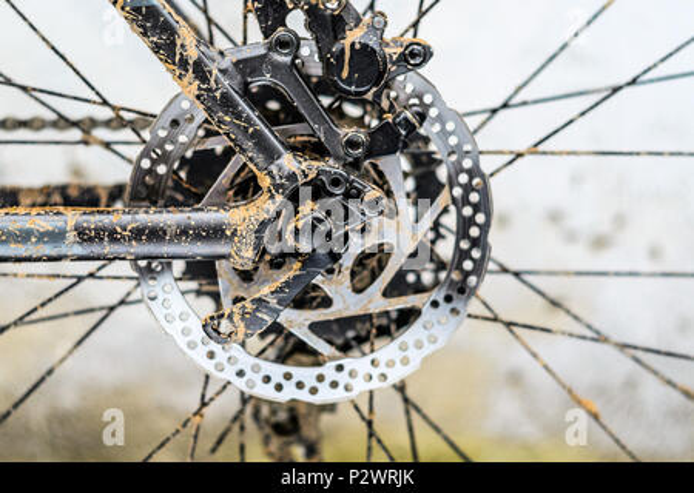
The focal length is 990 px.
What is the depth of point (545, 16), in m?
0.569
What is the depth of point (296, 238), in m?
0.374
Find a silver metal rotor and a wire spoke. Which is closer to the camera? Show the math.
Silver metal rotor: pixel (338, 285), depth ~ 40.3 cm
Wire spoke: pixel (563, 384), depth ~ 46.8 cm
Comparison: 40.3 < 46.8
Closer to the camera: silver metal rotor
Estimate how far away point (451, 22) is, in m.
0.570
